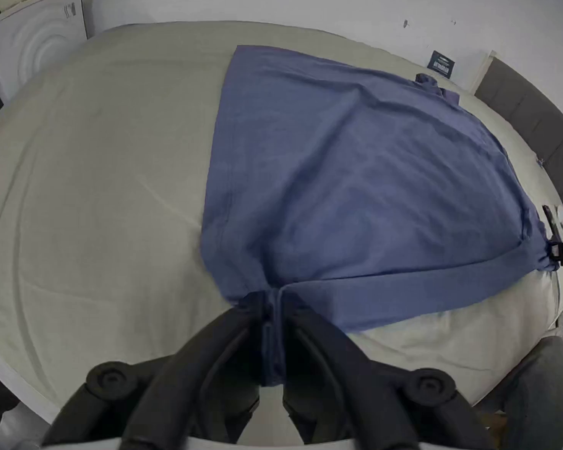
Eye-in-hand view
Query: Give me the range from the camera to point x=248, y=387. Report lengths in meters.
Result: Around 0.078 m
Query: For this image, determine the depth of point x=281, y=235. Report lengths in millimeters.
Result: Around 149 mm
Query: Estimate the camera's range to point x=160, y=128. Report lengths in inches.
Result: Around 7.4 in
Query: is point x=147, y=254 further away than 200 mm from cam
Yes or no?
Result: No
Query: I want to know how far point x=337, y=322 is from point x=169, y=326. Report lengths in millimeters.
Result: Around 100 mm
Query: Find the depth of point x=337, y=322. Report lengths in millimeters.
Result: Around 122 mm
